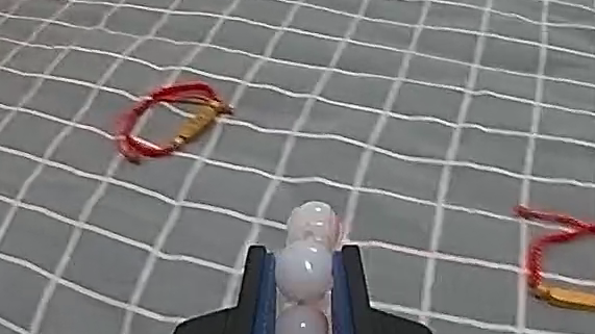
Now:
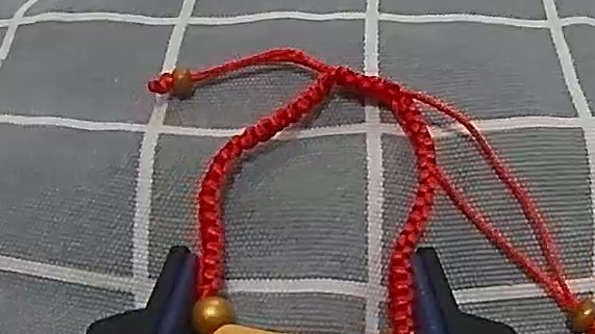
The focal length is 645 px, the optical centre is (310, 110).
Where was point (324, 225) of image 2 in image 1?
[588, 265]
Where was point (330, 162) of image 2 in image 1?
[589, 244]
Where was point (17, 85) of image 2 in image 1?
[459, 195]
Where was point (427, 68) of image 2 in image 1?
out of view
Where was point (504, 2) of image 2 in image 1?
out of view
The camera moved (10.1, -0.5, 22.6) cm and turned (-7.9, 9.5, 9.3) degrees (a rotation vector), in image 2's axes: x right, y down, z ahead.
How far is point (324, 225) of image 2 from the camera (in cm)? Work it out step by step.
In image 1: (588, 265)
Lens distortion: too large to triangulate
Depth by eye ≈ 12.3 cm
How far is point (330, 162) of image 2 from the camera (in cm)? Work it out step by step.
In image 1: (589, 244)
Lens distortion: too large to triangulate
Depth by eye ≈ 13.2 cm
